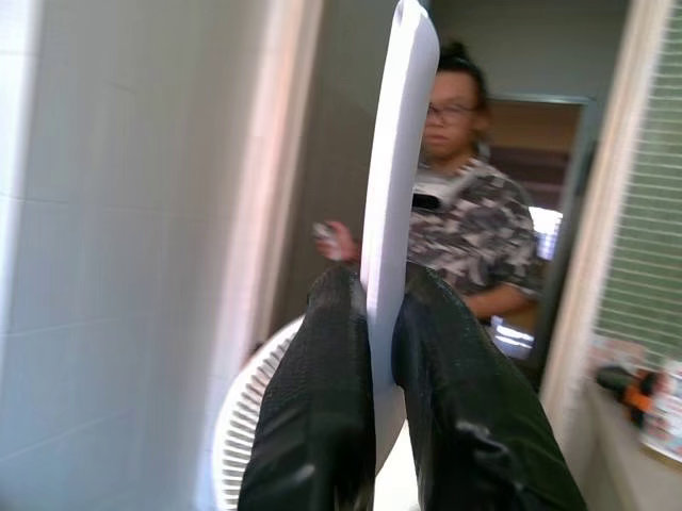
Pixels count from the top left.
the surface at (x=106, y=459) depth	91.4 cm
depth to the surface at (x=465, y=161)	112.3 cm
the surface at (x=444, y=113) distance from viewpoint	107.4 cm
depth gap the surface at (x=424, y=253) vs the surface at (x=354, y=343)	105.6 cm
